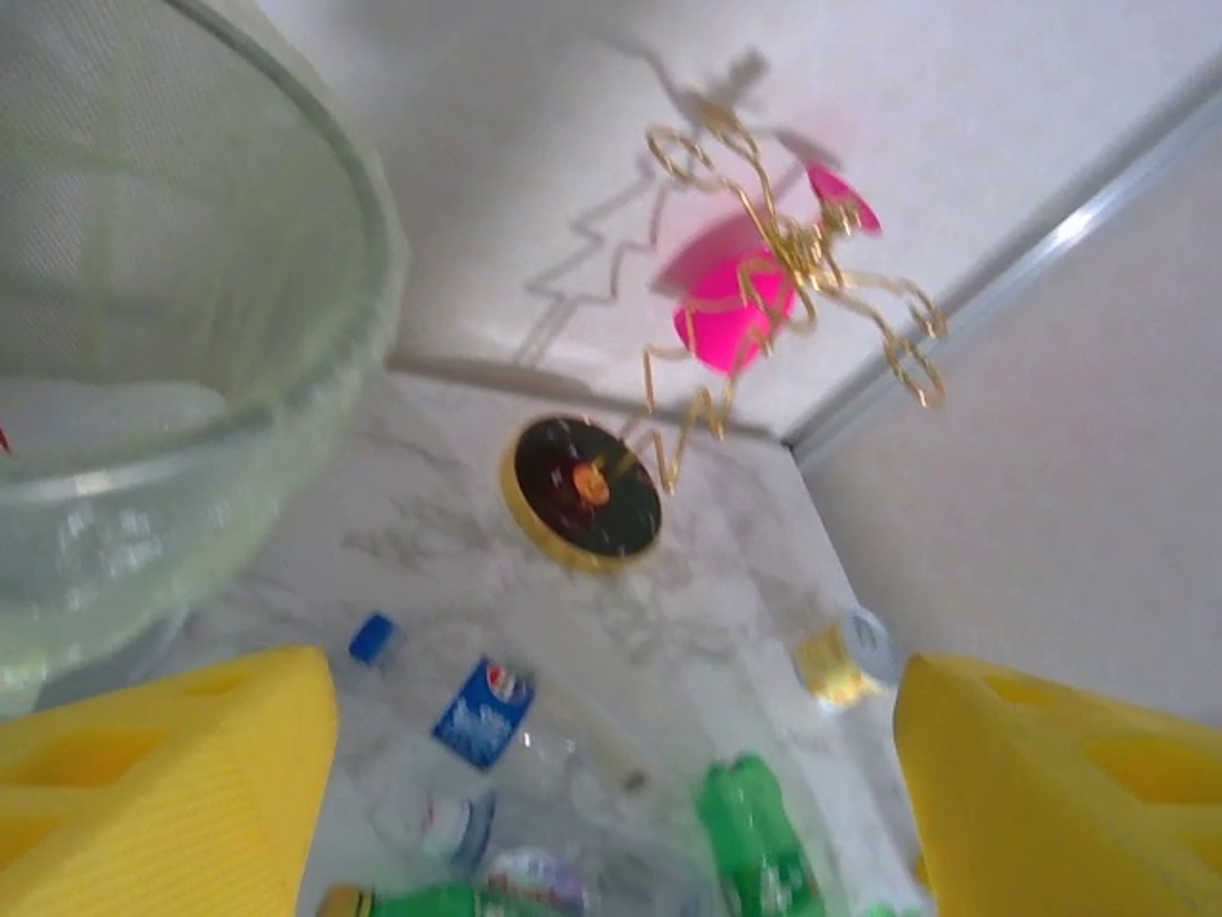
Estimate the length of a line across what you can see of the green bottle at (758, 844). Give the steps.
Physical size ~ 5.8 cm
Edges: (716, 860), (795, 832)
Apparent size = sqrt((795 - 716)**2 + (860 - 832)**2) = 84 px
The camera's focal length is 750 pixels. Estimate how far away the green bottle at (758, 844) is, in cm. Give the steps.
Depth = focal length * physical size / apparent size = 750 * 5.8 / 84 = 51.8 cm
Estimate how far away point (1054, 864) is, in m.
0.06
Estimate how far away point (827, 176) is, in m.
0.57
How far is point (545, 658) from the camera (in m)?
0.55
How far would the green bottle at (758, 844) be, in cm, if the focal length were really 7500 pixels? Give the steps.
Depth = focal length * physical size / apparent size = 7500 * 5.8 / 84 = 517.9 cm
